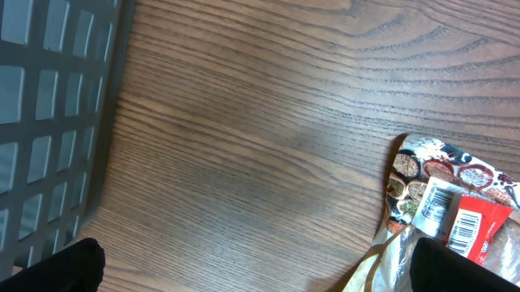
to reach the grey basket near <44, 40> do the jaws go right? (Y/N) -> N
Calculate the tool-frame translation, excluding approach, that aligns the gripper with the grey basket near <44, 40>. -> Left: 10.1 centimeters and up: 6.4 centimeters.
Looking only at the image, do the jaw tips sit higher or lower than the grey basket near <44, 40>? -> Lower.
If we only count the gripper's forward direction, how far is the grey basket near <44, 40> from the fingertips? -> Roughly 7.6 centimeters.
